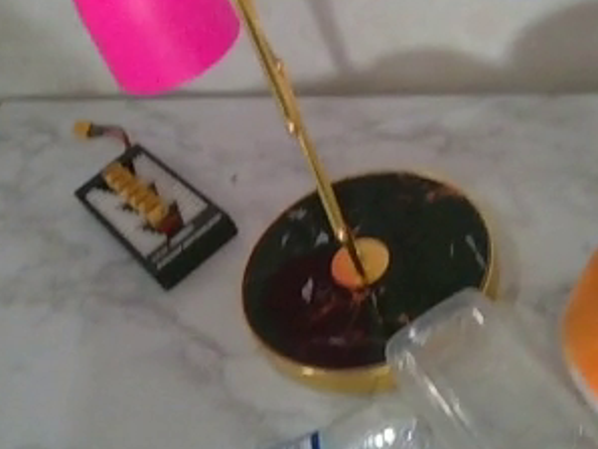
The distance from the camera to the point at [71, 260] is 595 mm.
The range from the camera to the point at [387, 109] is 590 mm.
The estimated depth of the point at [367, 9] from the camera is 558 mm.
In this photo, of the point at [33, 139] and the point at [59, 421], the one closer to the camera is the point at [59, 421].
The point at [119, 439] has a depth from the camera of 468 mm.
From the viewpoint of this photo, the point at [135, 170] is 614 mm away.
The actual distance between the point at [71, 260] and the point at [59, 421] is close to 142 mm.
